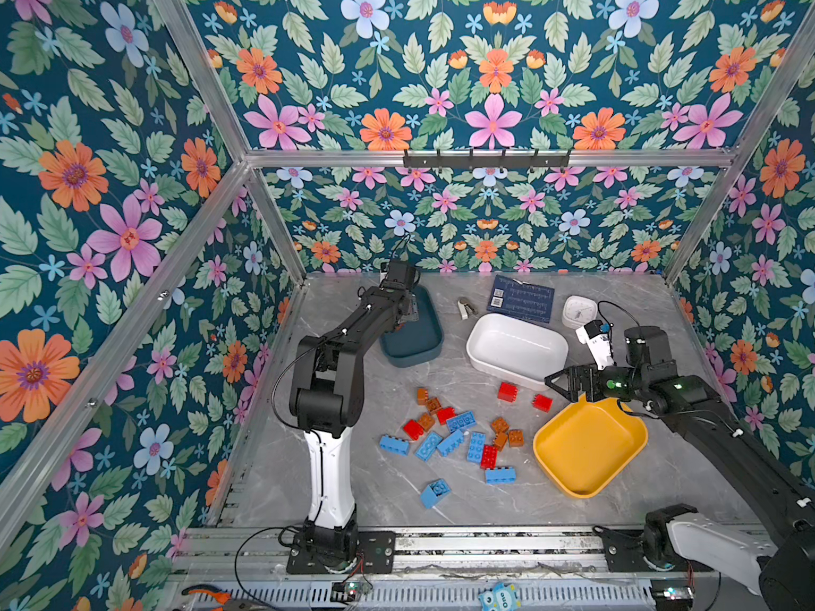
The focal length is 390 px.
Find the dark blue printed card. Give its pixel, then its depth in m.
(516, 299), 1.147 m
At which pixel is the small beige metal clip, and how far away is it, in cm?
(463, 304), 112.3 cm
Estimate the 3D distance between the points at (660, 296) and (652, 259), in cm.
12.7
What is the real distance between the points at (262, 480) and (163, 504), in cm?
16.8
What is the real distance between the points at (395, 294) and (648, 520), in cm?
62.2
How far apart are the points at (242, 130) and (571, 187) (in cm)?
81.6
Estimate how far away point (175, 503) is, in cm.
75.6
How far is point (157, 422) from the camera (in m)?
0.719
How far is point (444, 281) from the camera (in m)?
1.211
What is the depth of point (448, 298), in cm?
116.3
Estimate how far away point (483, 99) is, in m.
0.851
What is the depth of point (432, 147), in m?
0.939
